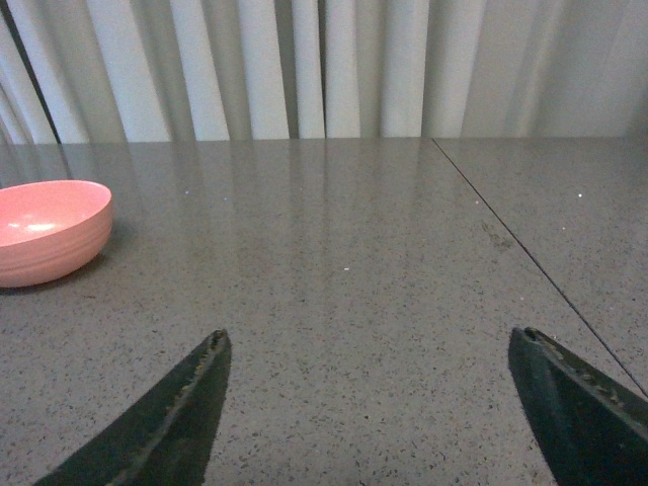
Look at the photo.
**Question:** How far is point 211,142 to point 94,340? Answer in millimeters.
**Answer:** 494 mm

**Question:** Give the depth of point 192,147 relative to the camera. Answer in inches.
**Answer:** 26.9 in

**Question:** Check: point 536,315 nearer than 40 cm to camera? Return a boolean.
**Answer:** true

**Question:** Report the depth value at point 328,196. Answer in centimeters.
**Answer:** 49.9 cm

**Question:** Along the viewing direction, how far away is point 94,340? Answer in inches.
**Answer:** 11.1 in

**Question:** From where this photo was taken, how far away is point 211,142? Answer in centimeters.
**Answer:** 70.6 cm

